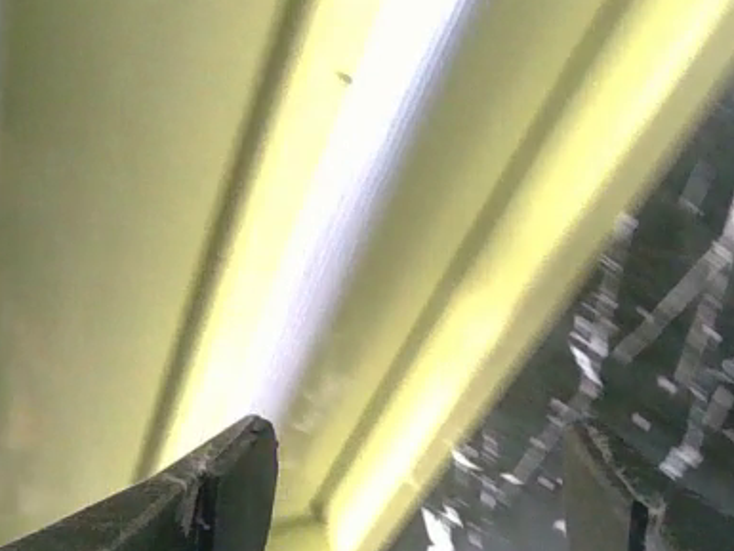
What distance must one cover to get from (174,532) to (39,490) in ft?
0.336

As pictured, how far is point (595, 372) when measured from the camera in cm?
18.5

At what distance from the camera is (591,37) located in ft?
0.522

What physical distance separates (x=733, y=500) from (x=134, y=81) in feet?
0.429

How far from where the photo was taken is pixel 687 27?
0.149 meters

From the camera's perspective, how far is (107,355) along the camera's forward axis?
16.6cm

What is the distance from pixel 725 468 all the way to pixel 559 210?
64 millimetres

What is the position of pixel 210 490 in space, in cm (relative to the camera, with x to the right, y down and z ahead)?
(-2.0, 2.9, 11.0)

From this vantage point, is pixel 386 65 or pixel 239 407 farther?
pixel 239 407

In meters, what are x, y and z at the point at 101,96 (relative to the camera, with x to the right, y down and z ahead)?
(-0.037, -0.025, 0.124)

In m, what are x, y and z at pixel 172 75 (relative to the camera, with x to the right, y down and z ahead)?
(-0.028, -0.029, 0.128)

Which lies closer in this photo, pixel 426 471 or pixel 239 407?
pixel 239 407

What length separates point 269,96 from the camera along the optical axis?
0.139 meters

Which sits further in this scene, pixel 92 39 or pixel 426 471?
pixel 426 471

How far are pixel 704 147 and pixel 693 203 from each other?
0.036 feet

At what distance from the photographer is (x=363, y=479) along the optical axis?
25.1cm

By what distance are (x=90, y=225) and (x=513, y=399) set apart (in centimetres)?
11.5

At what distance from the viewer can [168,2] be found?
0.119 metres

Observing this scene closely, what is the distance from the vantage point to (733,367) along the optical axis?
0.154m

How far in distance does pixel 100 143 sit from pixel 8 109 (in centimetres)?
1.6

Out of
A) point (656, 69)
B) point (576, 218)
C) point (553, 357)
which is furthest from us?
point (553, 357)

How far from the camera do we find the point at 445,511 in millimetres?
238

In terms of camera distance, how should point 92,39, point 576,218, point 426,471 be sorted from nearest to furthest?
point 92,39, point 576,218, point 426,471
